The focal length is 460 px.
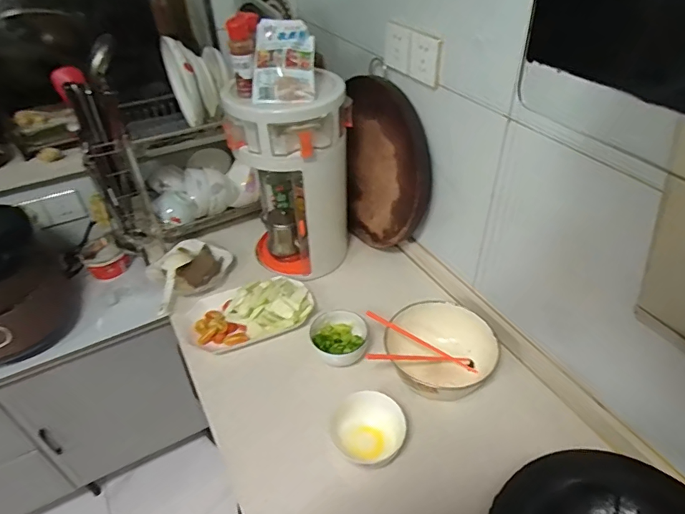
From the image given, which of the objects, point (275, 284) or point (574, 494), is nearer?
point (574, 494)

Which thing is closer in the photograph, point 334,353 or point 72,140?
point 334,353

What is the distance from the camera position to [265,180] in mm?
1089

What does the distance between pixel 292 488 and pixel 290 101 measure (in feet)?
2.189

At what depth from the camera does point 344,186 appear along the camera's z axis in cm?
105.4

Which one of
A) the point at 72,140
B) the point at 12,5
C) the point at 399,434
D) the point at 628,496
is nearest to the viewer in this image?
the point at 628,496

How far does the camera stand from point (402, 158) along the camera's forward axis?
967 millimetres

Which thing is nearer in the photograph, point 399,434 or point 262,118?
point 399,434

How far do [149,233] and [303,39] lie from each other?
1.915 feet

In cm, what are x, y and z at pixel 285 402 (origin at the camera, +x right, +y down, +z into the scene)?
(-10.3, 26.5, 84.4)

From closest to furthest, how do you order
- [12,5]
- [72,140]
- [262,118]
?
[262,118] → [12,5] → [72,140]

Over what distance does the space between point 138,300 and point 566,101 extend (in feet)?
3.241

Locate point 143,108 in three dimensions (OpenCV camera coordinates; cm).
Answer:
(-47.2, -35.2, 110.7)

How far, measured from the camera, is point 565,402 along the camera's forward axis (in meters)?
0.824

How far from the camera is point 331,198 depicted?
103.1 centimetres

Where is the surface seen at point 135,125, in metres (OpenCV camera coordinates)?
(-0.500, -0.319, 1.125)

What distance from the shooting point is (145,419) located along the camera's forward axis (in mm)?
1229

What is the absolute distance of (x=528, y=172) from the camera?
76.8 cm

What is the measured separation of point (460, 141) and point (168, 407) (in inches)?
39.33

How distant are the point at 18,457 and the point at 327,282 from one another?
838 mm

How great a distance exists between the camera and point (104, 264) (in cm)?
113.3

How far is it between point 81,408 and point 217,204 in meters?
0.589

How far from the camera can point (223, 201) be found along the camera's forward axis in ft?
3.743
